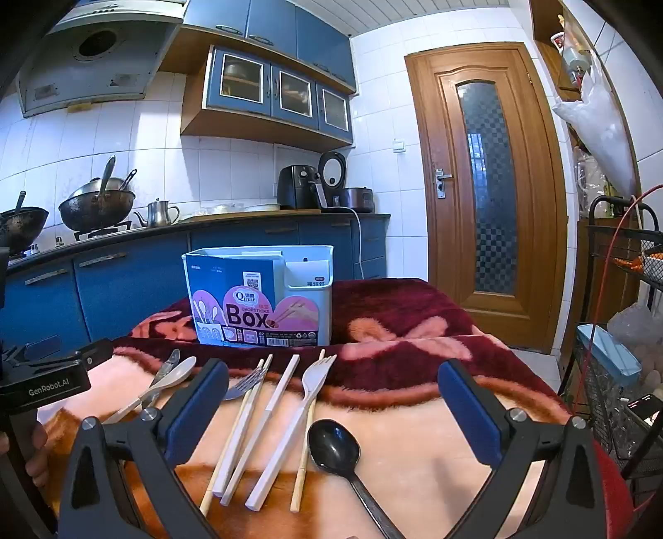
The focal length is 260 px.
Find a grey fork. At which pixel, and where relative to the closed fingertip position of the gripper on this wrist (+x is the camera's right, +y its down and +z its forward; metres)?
[245,384], offset (-0.081, 0.052, 0.083)

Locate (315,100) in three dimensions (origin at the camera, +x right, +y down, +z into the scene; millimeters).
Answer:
(-99, -1146, 1243)

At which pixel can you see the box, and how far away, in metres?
[257,297], 0.271 metres

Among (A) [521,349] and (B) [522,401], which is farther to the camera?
(A) [521,349]

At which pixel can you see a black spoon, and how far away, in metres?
(335,447), 0.127 metres

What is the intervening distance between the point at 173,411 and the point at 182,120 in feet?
4.657

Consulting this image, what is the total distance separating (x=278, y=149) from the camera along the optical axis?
4.759 ft

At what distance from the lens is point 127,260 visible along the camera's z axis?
1.722 feet

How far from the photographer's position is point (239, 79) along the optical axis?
85.8cm

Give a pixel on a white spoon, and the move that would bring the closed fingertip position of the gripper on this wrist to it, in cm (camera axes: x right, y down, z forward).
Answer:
(166,384), offset (-16.0, 5.6, 6.4)

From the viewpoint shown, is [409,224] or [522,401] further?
[409,224]

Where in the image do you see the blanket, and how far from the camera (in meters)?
(414, 435), 0.142 meters

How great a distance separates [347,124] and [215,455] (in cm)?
186.4

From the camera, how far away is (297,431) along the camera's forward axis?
0.156 m

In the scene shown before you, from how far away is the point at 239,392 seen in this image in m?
0.199

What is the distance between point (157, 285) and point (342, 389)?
65.7 centimetres

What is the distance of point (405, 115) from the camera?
130.5cm

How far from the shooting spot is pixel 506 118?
3.047 feet

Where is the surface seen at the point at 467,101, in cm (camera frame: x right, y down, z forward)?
(79.1, -108.9, 102.7)

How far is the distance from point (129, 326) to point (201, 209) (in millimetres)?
628

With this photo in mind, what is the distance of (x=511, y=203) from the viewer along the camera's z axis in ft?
3.524

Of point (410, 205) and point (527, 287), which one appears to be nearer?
point (527, 287)

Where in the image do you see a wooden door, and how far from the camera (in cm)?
[485, 187], 114.1 cm
